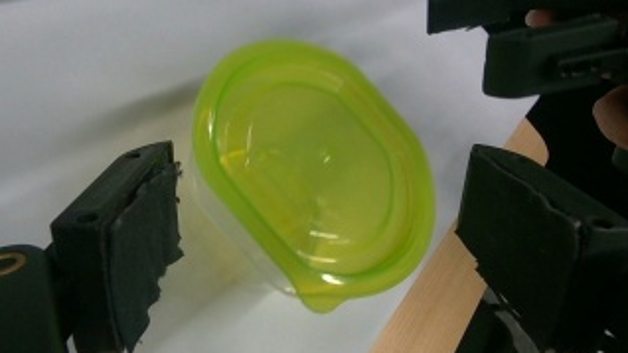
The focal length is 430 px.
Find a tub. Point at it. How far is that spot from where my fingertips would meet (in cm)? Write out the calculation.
Where the fingertips would meet: pixel (317, 186), depth ≈ 11.4 cm
Tub: pixel (316, 178), depth ≈ 15.9 cm
Forward = object depth - fingertip depth = 15.9 - 11.4 = 4.5 cm
Right of the fingertips ≈ 0.4 cm
Down from the fingertips ≈ 0.0 cm
Total distance = √(forward² + right² + down²) = √(4.5² + 0.4² + 0.0²) = 4.5 cm
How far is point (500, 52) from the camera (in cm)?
15.2
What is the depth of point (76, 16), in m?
0.206
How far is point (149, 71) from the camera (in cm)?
21.3
